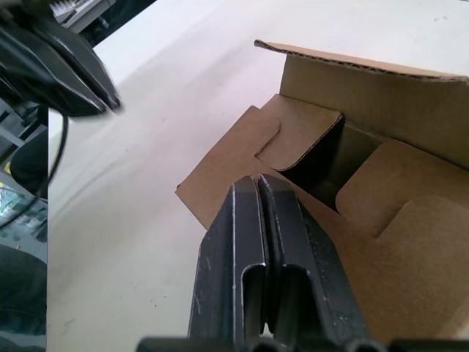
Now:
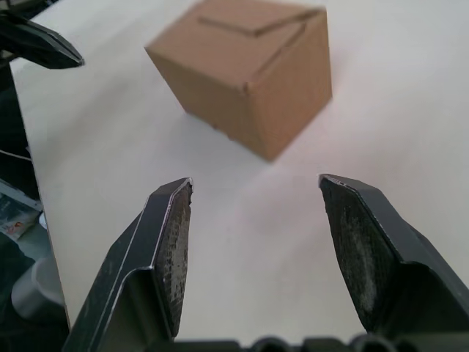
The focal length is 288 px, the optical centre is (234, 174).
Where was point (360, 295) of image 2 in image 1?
on the gripper
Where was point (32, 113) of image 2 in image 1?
[57, 186]
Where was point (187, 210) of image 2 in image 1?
on the gripper
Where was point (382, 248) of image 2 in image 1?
on the gripper
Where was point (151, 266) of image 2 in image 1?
on the gripper
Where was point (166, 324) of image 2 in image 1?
on the gripper
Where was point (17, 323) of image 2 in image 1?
out of view
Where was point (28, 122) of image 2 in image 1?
[52, 199]
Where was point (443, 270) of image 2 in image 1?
on the gripper
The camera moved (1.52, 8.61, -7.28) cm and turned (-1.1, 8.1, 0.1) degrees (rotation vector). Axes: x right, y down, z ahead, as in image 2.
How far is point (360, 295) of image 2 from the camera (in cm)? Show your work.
Same point in image 1: it moves with the camera, so can't triangulate
Depth by eye ≈ 7.3 cm
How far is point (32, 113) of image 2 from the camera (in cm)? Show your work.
Same point in image 1: (57, 186)
Lens distortion: small
With the camera's turn undone = (57, 186) rotated by (1.1, -8.1, -0.1) degrees = (-5, 182)
Parallax in y = 182 - 113 = 69 px
Pixels from centre = 182 - 174 = 8 px
Depth = (focal length · move down - pixels from centre · move ahead) / parallax = (288 · 8.61 - 8 · (-7.28)) / 69 = (2479.68 - (-58.24)) / 69 = 2537.92 / 69 = 36.8 cm
